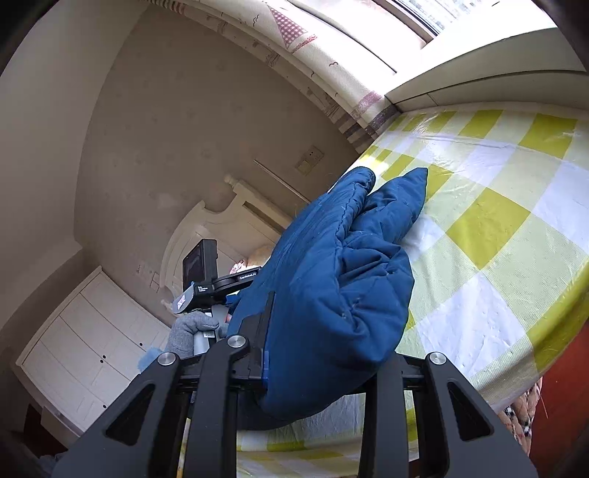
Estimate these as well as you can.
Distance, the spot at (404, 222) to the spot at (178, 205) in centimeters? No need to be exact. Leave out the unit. 167
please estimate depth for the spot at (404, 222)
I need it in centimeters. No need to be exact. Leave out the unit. 15
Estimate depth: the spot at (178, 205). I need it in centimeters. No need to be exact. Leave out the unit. 150
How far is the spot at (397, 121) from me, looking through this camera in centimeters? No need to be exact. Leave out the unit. 47
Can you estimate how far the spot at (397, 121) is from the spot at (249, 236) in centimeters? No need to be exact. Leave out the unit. 121
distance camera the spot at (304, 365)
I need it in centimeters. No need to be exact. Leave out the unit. 6
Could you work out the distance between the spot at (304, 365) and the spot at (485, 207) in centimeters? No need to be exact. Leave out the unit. 17
